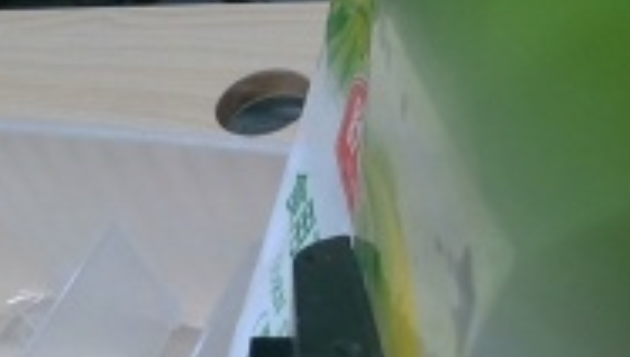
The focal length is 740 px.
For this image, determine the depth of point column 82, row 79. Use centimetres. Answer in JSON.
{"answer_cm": 42.0}
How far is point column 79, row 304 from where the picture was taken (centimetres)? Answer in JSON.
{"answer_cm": 22.4}
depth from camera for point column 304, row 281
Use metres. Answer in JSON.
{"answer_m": 0.095}
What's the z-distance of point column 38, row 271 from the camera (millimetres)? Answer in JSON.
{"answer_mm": 294}
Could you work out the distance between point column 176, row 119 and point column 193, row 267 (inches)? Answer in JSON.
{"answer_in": 5.5}
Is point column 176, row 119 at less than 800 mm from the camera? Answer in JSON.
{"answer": true}
